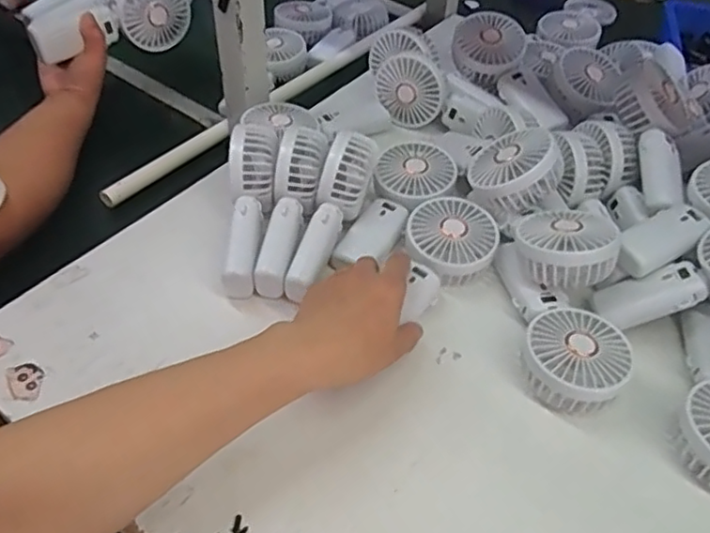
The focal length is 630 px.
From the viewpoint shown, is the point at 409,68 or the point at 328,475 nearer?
the point at 328,475

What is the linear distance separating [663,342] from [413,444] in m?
0.25

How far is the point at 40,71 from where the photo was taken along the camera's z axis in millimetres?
755

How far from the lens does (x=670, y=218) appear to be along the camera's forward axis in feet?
1.93

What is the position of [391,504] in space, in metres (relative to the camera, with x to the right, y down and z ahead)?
(0.027, 0.175, 0.461)

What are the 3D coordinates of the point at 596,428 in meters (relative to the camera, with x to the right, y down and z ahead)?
(0.201, 0.134, 0.521)

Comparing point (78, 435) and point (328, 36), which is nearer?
point (78, 435)

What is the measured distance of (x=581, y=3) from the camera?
3.792ft

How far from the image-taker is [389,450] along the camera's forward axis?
0.49m

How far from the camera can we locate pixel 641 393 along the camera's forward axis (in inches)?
21.26

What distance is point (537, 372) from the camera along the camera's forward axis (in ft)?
1.67

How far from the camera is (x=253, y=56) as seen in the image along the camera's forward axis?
0.68 metres

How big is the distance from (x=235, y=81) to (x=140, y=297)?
0.887 ft

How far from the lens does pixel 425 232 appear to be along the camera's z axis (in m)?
0.61

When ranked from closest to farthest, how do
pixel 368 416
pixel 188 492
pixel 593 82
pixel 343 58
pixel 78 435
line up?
pixel 78 435 < pixel 188 492 < pixel 368 416 < pixel 593 82 < pixel 343 58

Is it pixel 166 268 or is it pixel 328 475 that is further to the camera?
pixel 166 268

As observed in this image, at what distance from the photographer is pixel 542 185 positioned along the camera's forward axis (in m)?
0.60

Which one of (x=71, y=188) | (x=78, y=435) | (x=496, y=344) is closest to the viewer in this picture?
(x=78, y=435)

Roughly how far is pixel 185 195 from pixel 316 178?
165 millimetres

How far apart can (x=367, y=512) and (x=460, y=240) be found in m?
0.27

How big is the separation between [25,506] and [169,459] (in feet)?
0.25

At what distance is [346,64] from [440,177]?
1.150 ft

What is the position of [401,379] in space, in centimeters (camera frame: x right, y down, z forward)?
(3.9, 9.6, 53.4)
